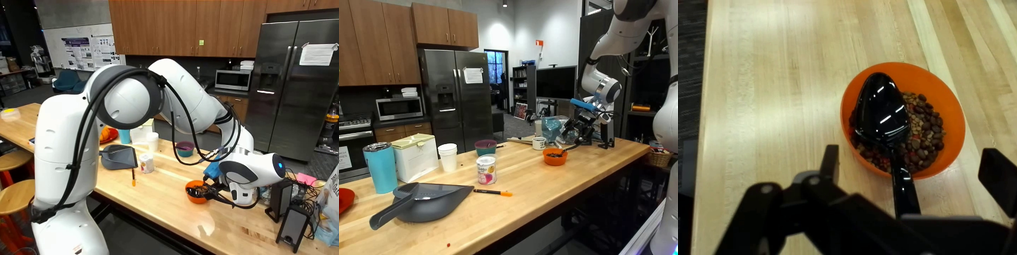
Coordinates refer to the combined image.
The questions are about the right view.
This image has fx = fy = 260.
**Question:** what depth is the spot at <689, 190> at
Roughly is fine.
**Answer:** 111 cm

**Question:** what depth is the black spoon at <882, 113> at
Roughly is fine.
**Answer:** 24 cm

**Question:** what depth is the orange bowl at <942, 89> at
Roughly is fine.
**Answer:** 26 cm

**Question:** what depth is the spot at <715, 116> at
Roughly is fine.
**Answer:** 27 cm

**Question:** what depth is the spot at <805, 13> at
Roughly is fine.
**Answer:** 33 cm

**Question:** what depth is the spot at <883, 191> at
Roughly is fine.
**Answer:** 26 cm

